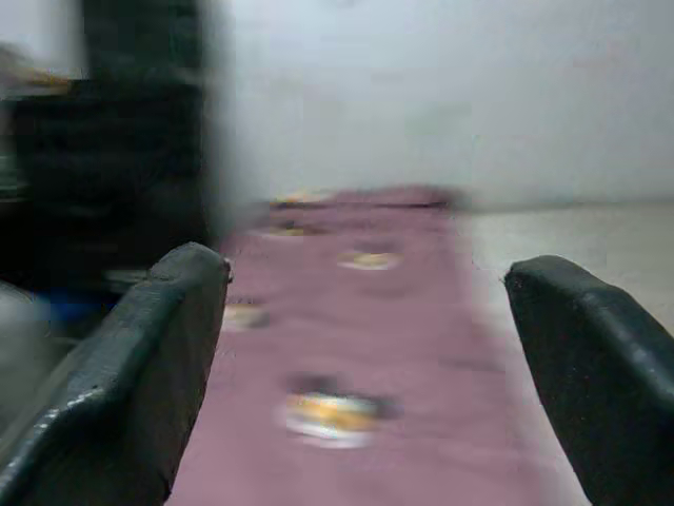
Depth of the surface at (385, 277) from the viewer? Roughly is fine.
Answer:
The surface at (385, 277) appears at a camera distance of 1010 millimeters.
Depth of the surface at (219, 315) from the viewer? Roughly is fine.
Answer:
The surface at (219, 315) appears at a camera distance of 97 millimeters.
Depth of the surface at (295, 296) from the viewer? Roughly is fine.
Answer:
The surface at (295, 296) appears at a camera distance of 946 millimeters.
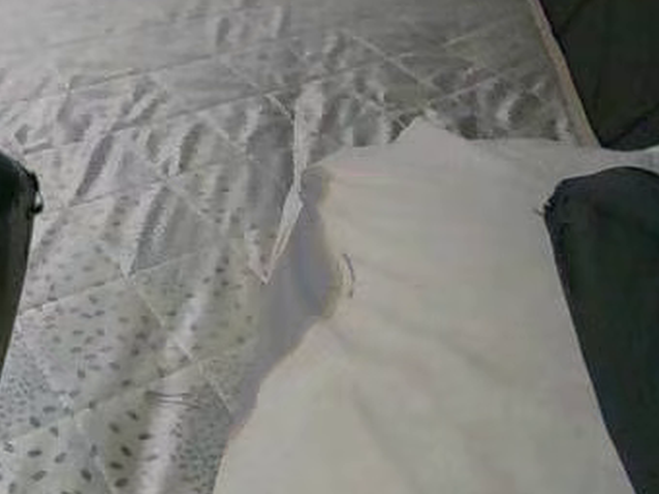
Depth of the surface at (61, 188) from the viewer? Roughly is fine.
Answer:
The surface at (61, 188) appears at a camera distance of 686 millimeters.
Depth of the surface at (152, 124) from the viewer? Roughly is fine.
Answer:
The surface at (152, 124) appears at a camera distance of 782 millimeters.
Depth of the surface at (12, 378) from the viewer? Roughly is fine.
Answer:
The surface at (12, 378) appears at a camera distance of 528 millimeters.
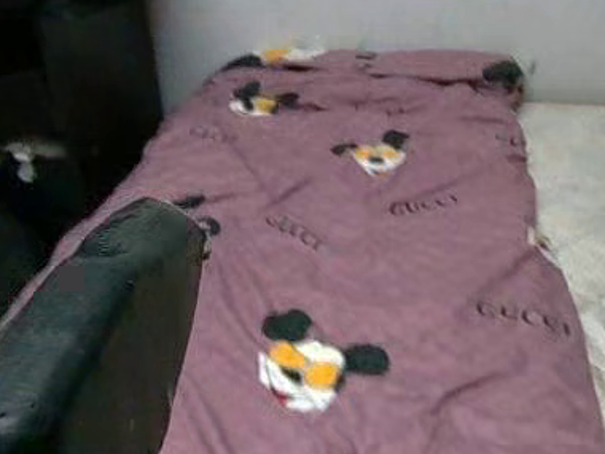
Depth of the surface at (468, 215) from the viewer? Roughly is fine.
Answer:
The surface at (468, 215) appears at a camera distance of 839 millimeters.
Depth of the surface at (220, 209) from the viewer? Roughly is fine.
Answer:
The surface at (220, 209) appears at a camera distance of 904 millimeters.
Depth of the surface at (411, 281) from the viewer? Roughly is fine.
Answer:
The surface at (411, 281) appears at a camera distance of 734 millimeters.
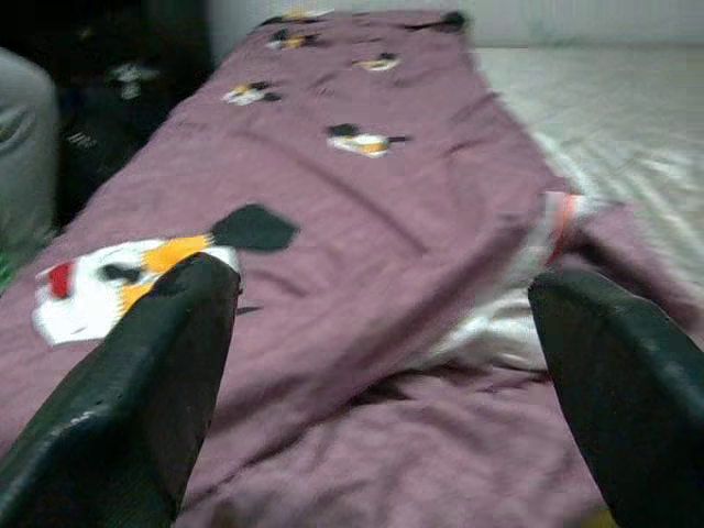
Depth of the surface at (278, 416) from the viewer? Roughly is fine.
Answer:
The surface at (278, 416) appears at a camera distance of 270 millimeters.
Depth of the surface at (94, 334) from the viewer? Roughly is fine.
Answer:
The surface at (94, 334) appears at a camera distance of 367 millimeters.
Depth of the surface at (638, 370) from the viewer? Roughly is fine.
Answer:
The surface at (638, 370) appears at a camera distance of 65 millimeters.
